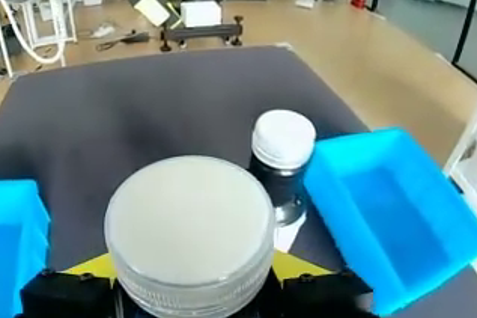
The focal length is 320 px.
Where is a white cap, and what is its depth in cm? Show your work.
Pixel: (283, 136)
Endpoints: (252, 133), (313, 145)
Apparent span = sqrt((313 - 252)**2 + (145 - 133)**2) = 62 px
Actual span ~ 4.0 cm
Distance from the camera = focal length * actual span / apparent span = 320 * 4.0 / 62 = 20.6 cm
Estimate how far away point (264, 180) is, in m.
0.212
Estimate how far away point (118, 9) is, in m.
3.335
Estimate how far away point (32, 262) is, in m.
0.269
